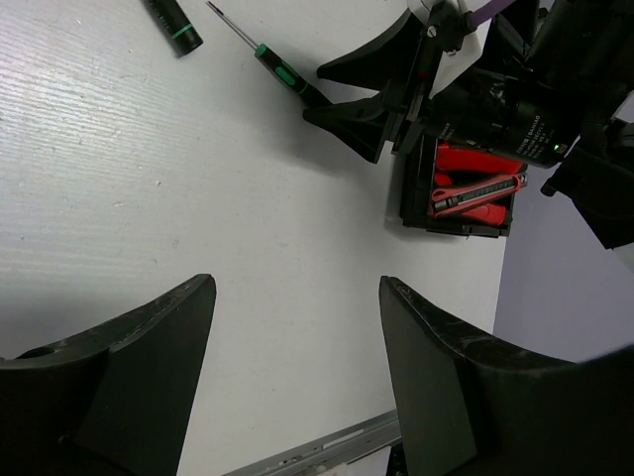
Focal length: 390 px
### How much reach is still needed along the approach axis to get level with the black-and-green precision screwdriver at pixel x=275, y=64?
24 cm

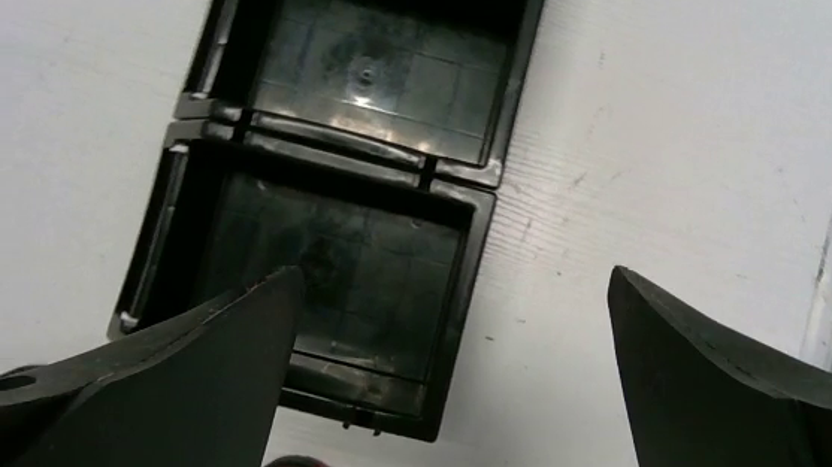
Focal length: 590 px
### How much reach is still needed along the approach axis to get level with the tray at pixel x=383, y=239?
13 cm

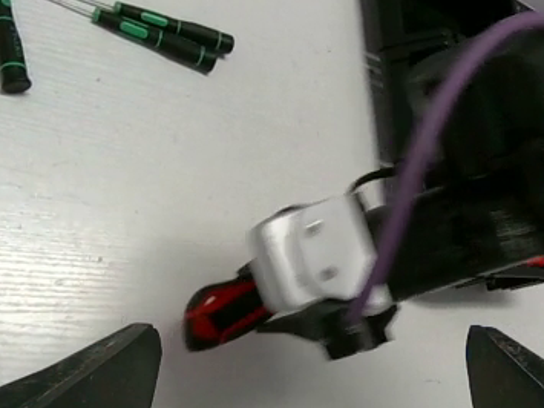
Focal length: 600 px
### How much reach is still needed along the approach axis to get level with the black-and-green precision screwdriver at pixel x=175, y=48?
36 cm

